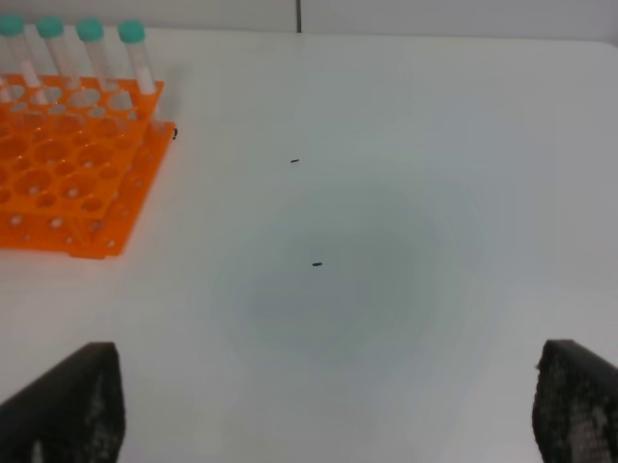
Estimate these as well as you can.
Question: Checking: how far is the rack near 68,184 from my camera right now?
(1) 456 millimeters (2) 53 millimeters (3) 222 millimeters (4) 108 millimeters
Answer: 1

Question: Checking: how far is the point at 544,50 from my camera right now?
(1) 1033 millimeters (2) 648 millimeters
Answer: 2

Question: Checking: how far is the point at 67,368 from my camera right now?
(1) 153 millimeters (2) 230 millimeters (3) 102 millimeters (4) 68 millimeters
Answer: 3

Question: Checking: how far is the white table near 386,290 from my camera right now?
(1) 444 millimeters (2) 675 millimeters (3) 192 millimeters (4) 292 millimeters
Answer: 1

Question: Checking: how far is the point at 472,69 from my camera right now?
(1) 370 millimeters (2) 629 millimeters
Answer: 2

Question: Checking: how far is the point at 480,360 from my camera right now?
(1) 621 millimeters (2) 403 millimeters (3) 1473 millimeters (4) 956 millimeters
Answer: 2

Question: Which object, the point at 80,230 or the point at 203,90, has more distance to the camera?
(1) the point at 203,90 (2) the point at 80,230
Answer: 1

